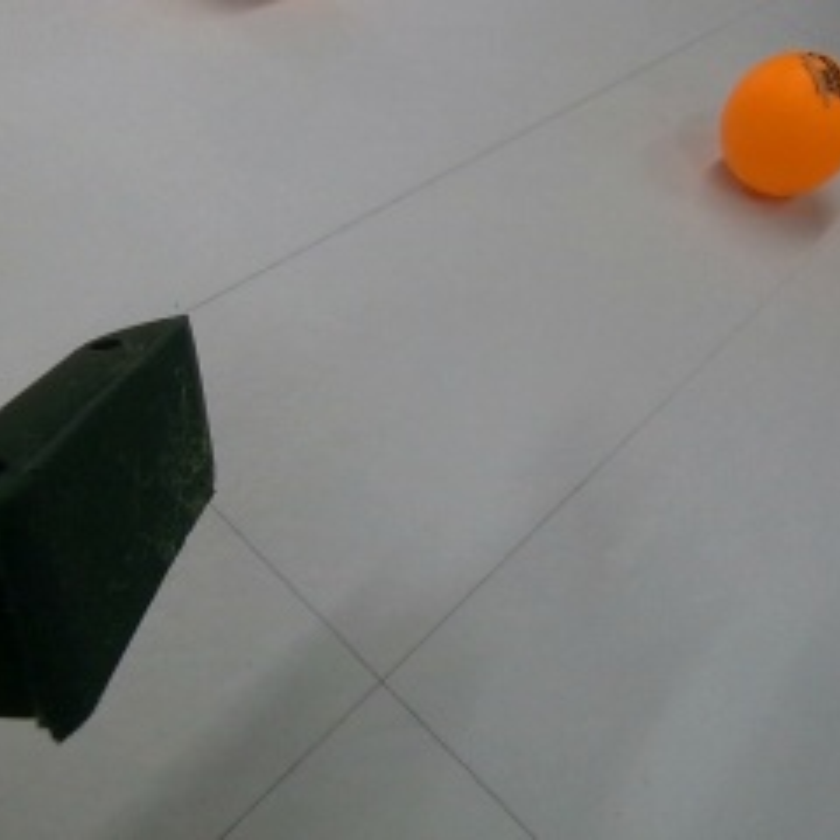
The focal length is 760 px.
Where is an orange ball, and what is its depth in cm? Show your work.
Pixel: (796, 103)
Opposite edges: (792, 54), (792, 194)
Size in pixels = 194 − 54 = 140 px
True size ≈ 3.8 cm
Distance from the camera = focal length × true size / size in pixels = 760 × 3.8 / 140 = 20.6 cm
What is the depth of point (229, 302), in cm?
17.4
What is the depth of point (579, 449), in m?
0.17
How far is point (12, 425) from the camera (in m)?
0.07
